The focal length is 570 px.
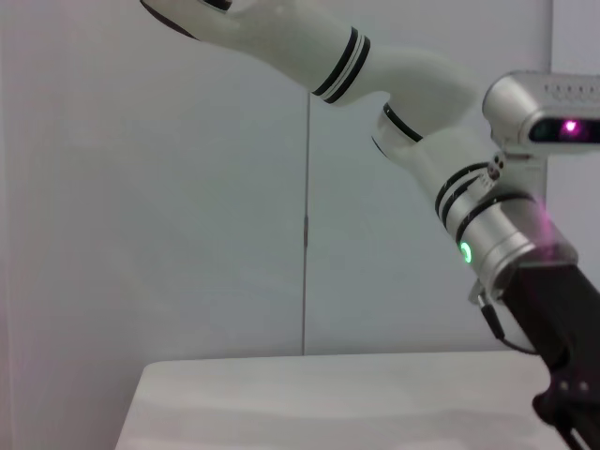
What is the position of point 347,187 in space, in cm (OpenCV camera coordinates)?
(5.5, -5.2, 76.1)

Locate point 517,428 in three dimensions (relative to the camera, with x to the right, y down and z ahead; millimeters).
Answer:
(221, 212, 601)

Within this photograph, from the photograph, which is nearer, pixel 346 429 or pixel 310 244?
pixel 346 429

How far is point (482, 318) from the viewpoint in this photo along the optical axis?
2.734 feet

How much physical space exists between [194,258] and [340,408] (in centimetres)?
26.5

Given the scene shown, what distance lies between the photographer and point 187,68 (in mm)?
699

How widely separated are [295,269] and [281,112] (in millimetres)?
208

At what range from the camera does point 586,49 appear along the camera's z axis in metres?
0.75

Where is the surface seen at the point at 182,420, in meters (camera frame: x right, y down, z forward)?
(-0.125, 0.196, 0.577)

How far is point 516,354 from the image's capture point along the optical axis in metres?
0.84

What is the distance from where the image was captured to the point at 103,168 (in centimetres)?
69.7

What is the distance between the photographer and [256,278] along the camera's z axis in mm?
755

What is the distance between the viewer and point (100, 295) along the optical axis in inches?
28.26

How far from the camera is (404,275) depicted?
0.80m

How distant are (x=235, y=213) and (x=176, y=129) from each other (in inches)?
5.02

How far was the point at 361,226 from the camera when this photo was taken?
0.77 meters

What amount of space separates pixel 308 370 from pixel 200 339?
149 mm

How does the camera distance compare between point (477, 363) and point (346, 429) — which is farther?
point (477, 363)

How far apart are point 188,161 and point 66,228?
0.17 meters

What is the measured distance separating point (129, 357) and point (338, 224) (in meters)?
0.32
